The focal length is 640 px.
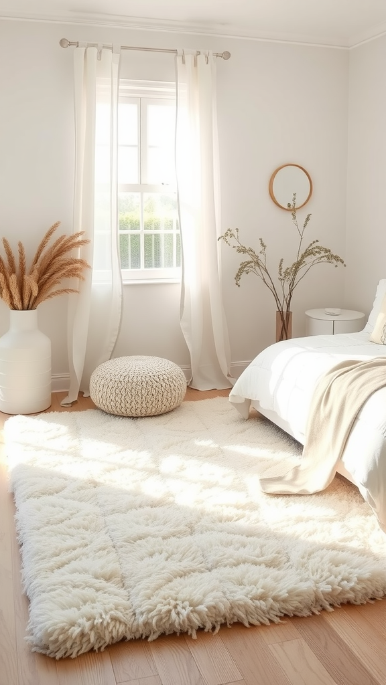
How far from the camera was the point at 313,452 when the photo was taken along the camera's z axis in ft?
9.77

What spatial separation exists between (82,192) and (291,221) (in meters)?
1.63

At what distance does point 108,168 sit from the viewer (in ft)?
14.3

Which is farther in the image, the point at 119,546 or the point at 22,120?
the point at 22,120

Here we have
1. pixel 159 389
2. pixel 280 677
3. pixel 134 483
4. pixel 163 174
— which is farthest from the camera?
pixel 163 174

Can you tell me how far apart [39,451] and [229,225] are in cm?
226

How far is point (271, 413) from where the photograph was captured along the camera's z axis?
364 centimetres

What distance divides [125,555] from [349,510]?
991 millimetres

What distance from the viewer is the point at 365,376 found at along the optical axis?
9.37 ft

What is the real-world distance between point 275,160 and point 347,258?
3.17 feet

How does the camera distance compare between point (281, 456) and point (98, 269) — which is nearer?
point (281, 456)

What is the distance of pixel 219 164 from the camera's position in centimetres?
459

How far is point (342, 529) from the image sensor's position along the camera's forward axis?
254cm

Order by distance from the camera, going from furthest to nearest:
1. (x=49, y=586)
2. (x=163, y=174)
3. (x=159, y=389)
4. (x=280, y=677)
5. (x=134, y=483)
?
(x=163, y=174) > (x=159, y=389) > (x=134, y=483) > (x=49, y=586) > (x=280, y=677)

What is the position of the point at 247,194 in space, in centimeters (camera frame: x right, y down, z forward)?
(41, -110, 475)

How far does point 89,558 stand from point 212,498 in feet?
2.32

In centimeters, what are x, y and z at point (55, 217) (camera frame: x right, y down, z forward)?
(-94, -86, 436)

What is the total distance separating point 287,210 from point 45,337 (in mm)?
2060

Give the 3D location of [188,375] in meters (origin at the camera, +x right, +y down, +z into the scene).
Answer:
(-0.03, 0.25, 4.85)

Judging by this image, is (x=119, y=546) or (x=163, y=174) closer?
(x=119, y=546)

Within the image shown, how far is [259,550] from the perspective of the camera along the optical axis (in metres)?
2.35

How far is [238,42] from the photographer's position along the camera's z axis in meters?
4.54

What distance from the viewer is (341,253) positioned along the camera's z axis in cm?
507
